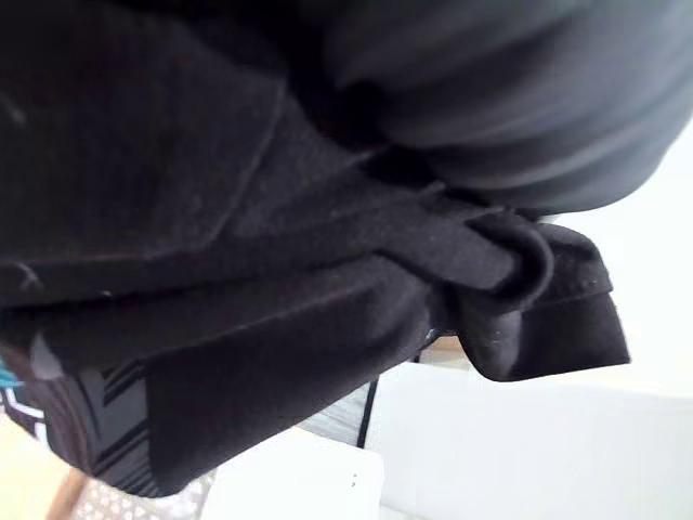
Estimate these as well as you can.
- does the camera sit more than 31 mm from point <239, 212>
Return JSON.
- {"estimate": true}
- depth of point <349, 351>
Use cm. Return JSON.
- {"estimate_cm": 9}
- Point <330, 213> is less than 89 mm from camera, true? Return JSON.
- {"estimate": true}
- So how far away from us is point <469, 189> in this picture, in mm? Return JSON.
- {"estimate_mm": 70}
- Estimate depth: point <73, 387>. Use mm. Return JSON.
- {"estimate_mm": 80}
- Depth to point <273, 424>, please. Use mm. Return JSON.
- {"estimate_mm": 90}
